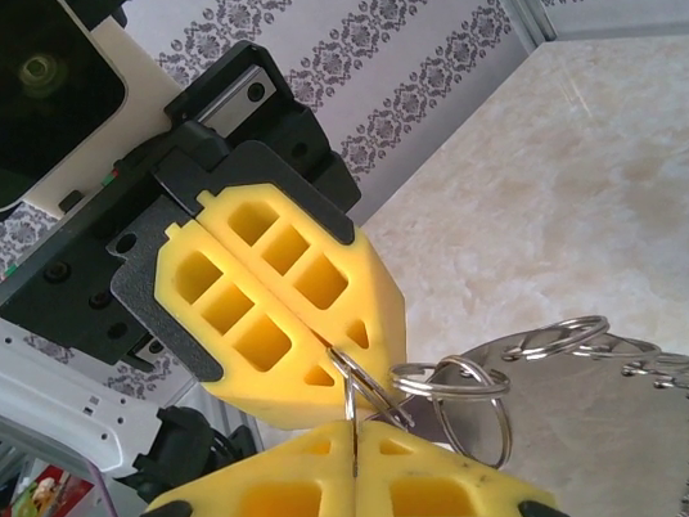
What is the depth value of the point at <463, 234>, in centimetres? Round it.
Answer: Estimated at 62 cm.
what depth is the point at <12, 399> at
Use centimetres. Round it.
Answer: That's 41 cm.
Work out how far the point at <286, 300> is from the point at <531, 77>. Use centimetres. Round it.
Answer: Straight line: 76 cm.
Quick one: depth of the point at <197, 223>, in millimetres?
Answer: 125 mm or so.
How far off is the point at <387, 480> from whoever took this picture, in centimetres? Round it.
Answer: Maybe 7 cm.
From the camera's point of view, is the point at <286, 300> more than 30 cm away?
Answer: No
